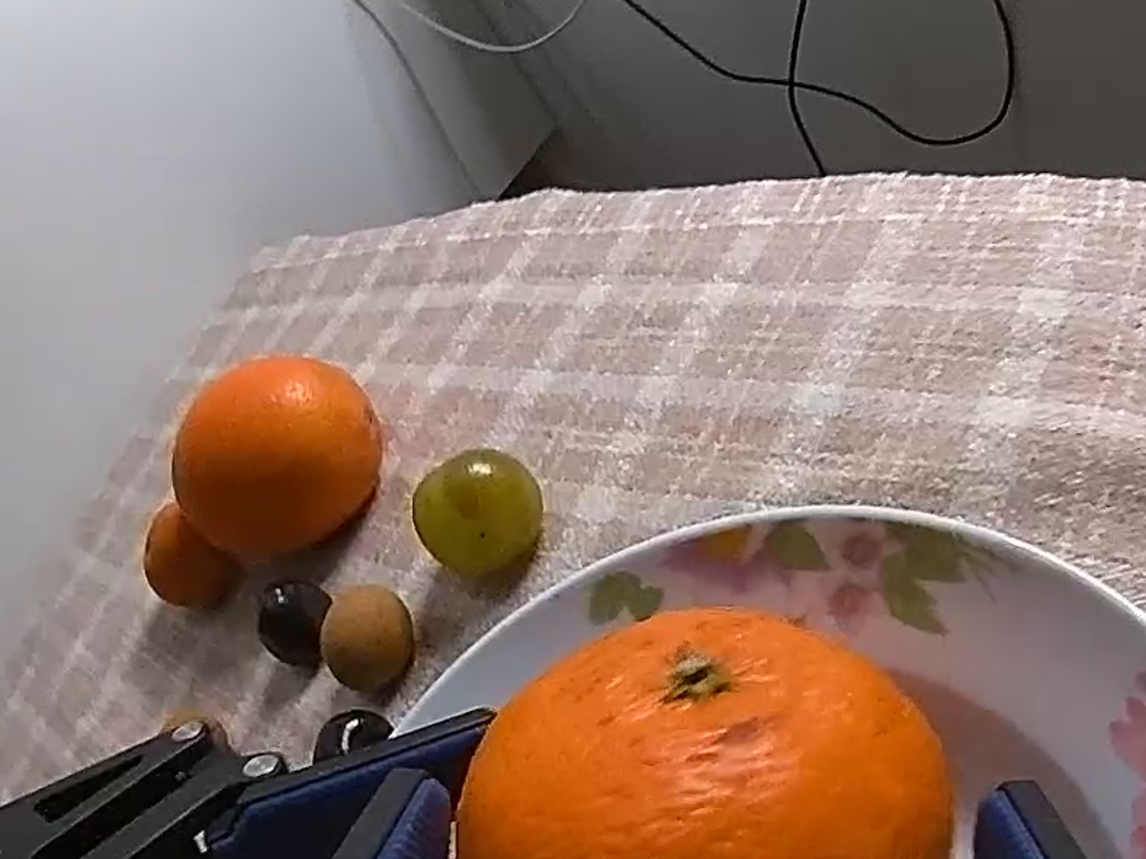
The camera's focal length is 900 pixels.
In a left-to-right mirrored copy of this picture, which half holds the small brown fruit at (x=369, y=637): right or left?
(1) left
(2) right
(2)
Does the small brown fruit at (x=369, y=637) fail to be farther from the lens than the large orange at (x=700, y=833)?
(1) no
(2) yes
(1)
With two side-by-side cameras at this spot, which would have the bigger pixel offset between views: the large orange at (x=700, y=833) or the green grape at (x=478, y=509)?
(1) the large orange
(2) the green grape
(1)
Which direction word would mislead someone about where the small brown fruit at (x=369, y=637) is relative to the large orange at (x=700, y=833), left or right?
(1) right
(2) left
(1)
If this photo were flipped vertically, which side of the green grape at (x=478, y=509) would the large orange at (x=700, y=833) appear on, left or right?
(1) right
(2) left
(1)
